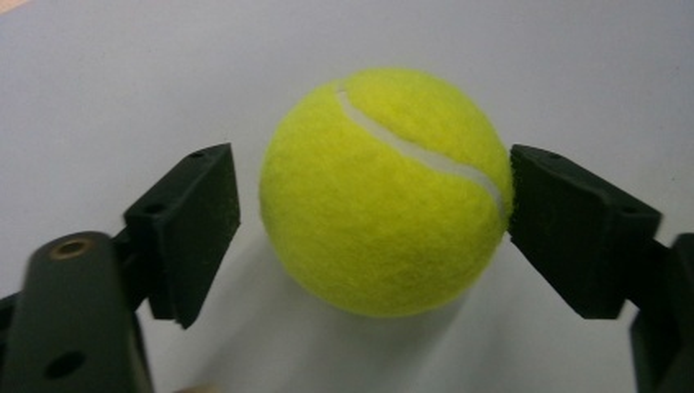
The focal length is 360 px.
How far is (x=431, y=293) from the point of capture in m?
0.069

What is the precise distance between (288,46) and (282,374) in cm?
13.8

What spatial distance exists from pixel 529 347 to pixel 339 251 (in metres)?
0.086

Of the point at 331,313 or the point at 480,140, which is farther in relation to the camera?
the point at 331,313

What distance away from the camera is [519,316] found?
12.1 cm

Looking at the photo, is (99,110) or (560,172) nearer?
(560,172)

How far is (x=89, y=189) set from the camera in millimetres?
127

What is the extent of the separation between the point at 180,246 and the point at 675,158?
0.202 meters

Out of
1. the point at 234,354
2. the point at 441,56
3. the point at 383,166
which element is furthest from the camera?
the point at 441,56

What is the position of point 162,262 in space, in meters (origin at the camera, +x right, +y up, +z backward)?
(-0.036, -0.013, -0.068)

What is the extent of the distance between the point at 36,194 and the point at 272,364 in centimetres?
10.3

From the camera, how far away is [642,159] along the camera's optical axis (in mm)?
156

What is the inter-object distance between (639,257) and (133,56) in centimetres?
19.0

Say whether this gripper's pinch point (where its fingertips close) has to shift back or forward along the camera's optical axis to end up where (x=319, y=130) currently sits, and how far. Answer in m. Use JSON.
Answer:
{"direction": "back", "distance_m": 0.035}

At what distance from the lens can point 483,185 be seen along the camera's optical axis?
0.067m

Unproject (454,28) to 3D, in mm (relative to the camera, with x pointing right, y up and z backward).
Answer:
(55, 87, -183)

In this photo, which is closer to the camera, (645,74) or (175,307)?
(175,307)

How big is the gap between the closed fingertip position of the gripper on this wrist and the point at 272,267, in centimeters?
4.3

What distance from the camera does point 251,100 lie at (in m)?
0.151

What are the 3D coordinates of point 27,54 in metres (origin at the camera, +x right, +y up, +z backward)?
(-0.138, 0.061, -0.152)

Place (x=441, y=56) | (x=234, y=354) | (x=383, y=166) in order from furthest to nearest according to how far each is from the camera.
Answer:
1. (x=441, y=56)
2. (x=234, y=354)
3. (x=383, y=166)

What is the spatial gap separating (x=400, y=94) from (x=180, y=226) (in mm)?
50

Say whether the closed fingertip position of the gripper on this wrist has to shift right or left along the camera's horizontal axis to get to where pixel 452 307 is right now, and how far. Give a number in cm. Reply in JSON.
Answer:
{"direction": "right", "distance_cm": 3.1}

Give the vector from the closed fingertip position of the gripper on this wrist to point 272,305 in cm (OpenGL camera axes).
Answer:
(-2.9, -4.0, -0.8)

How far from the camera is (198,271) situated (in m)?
0.080

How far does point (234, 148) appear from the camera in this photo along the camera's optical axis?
140 mm

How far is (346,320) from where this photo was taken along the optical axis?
11.5 centimetres
